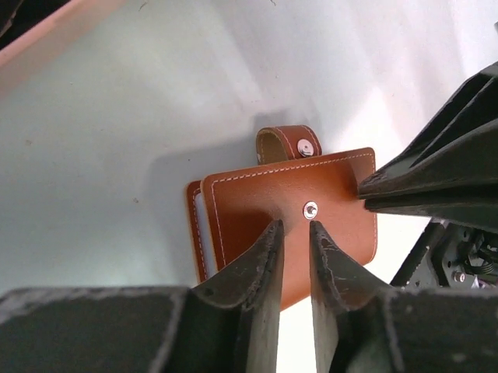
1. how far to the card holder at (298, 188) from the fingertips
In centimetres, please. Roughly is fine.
2 cm.
